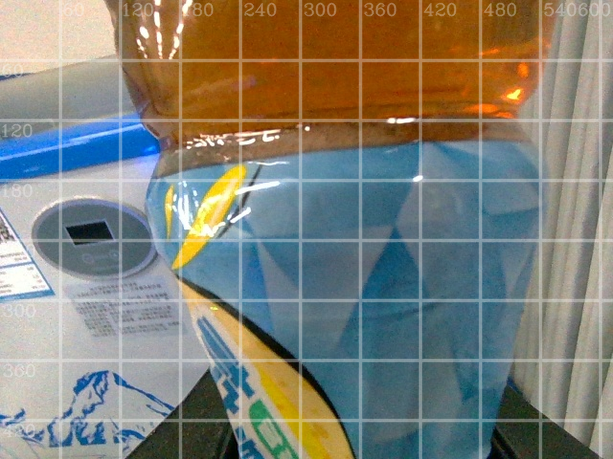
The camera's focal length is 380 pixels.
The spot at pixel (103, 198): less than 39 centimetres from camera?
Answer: yes
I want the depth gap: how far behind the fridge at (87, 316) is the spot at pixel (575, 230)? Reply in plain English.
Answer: It's 9.7 centimetres deeper.
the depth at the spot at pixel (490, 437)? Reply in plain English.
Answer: 7.0 centimetres, roughly.
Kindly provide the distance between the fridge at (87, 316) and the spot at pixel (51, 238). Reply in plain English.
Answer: Close to 7.7 centimetres.
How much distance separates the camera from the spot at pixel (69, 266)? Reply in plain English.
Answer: Close to 28.5 centimetres.
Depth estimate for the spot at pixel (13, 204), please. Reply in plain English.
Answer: Approximately 27.1 centimetres.
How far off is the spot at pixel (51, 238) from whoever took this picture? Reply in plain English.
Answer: It's about 27.6 centimetres away.
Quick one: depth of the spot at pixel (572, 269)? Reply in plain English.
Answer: It's roughly 42.6 centimetres from the lens.
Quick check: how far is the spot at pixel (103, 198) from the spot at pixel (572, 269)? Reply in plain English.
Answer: Roughly 47.3 centimetres.
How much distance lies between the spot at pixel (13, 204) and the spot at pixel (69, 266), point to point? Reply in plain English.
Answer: Best guess: 5.7 centimetres.
